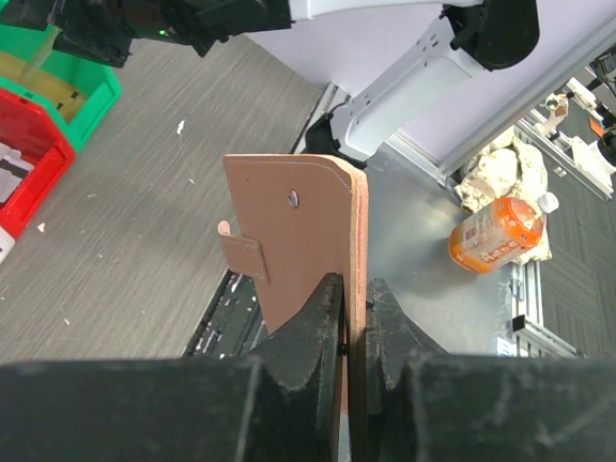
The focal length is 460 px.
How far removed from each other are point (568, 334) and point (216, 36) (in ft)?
8.32

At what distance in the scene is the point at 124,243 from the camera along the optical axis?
54.4 centimetres

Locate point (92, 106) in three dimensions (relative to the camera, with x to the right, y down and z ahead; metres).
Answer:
(-0.247, -0.145, 0.561)

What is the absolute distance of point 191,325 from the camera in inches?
21.11

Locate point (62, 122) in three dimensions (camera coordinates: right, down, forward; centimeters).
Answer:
(-25.6, -11.5, 51.3)

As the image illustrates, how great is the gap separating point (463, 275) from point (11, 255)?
0.67 metres

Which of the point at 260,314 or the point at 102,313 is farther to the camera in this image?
the point at 260,314

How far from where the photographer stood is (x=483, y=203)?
0.91 metres

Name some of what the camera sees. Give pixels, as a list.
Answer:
- pink card holder (295, 218)

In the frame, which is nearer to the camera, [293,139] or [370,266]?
[370,266]

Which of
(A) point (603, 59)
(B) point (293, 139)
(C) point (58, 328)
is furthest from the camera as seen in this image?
(A) point (603, 59)

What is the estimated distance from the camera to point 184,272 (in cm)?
56.3

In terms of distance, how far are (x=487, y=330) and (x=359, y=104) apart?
1.548ft

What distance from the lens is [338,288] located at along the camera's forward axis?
0.416 feet

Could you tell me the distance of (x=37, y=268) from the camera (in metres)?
0.49

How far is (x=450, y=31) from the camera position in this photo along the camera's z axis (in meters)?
0.45

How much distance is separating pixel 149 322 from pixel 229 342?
9.1 centimetres

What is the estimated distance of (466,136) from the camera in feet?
2.90
